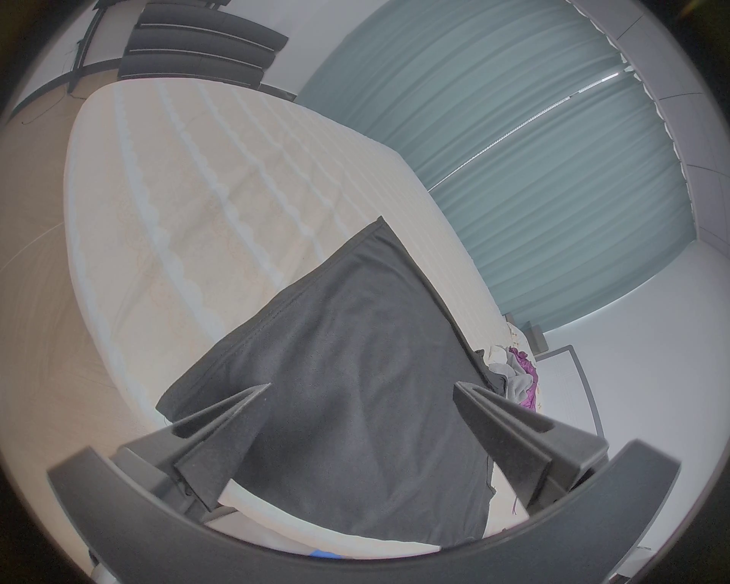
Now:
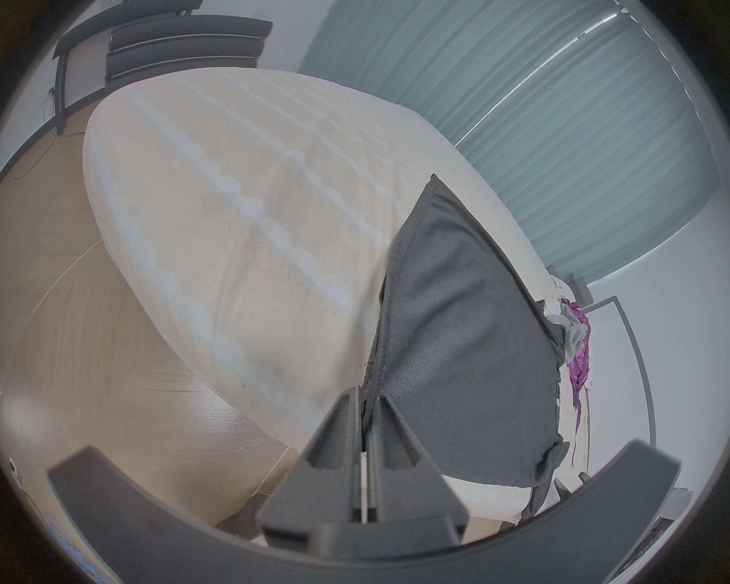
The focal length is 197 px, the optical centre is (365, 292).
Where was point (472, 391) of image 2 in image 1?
[349, 444]
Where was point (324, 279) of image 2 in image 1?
[204, 313]
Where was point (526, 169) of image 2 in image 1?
[494, 219]
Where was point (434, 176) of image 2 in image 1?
[380, 218]
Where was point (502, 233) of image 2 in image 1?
[452, 280]
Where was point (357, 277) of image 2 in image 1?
[238, 315]
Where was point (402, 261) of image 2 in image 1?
[292, 305]
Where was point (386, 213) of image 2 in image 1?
[297, 254]
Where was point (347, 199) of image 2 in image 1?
[258, 237]
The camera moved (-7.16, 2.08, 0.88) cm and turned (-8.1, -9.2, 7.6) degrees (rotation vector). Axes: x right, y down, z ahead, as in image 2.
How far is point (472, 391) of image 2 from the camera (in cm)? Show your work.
Match in image 1: (349, 444)
Lens distortion: too large to triangulate
Depth ~ 15.7 cm
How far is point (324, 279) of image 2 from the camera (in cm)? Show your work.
Match in image 1: (204, 313)
Lens distortion: too large to triangulate
Depth ~ 13.7 cm
